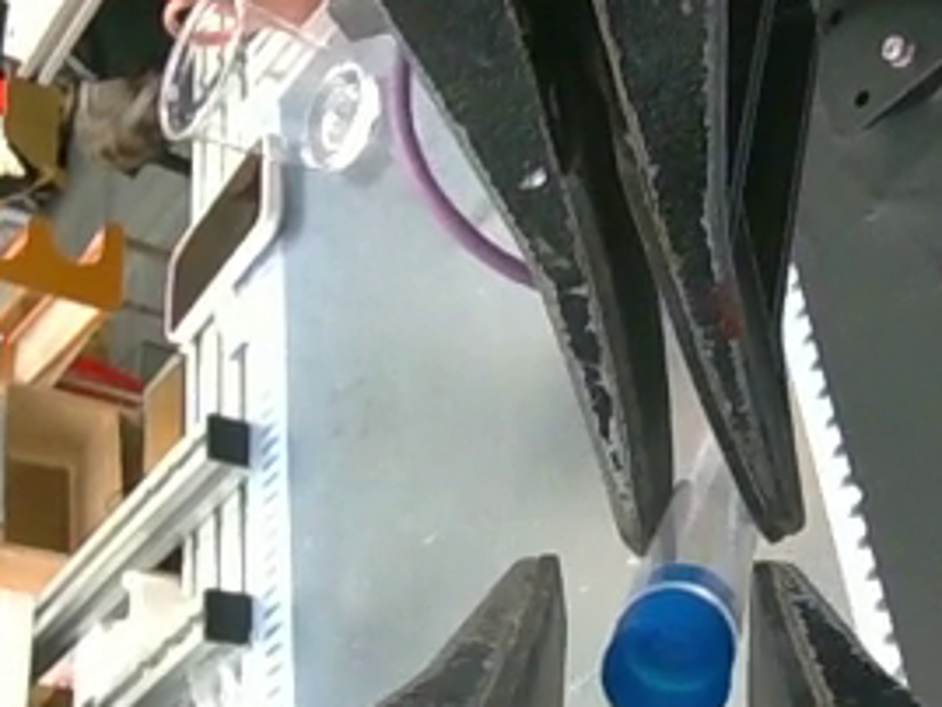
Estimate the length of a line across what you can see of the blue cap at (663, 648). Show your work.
Physical span: about 1.2 cm
Edges: (617, 626), (730, 682)
Span in pixels = sqrt((730 - 617)^2 + (682 - 626)^2) = 126 px
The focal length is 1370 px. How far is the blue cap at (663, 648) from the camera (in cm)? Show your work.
Depth = focal length * physical span / span in pixels = 1370 * 1.2 / 126 = 13.0 cm
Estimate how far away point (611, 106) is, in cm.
15.6
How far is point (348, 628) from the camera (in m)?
0.645
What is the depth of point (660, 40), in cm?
14.7
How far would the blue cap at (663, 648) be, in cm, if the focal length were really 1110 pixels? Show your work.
Depth = focal length * physical span / span in pixels = 1110 * 1.2 / 126 = 10.6 cm
